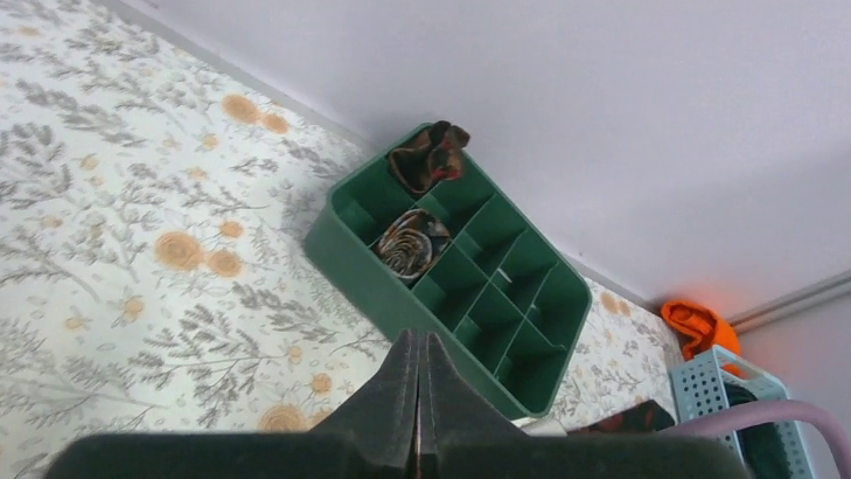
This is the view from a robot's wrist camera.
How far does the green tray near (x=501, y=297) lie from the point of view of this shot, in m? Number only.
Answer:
0.565
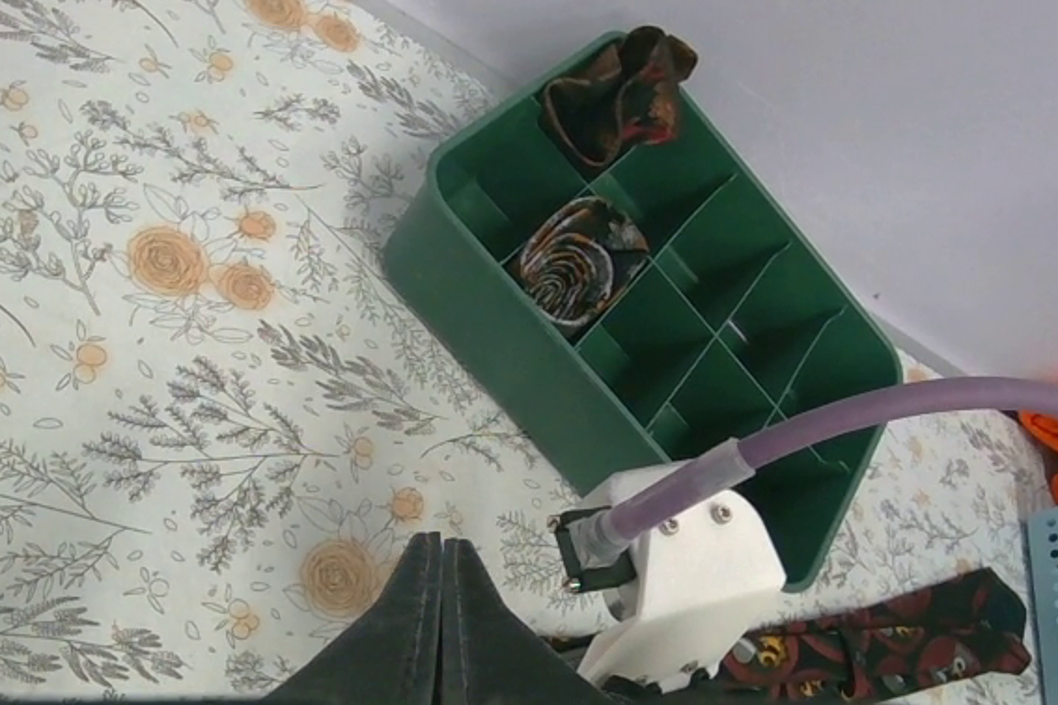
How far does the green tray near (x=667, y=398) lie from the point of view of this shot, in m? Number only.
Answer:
0.453
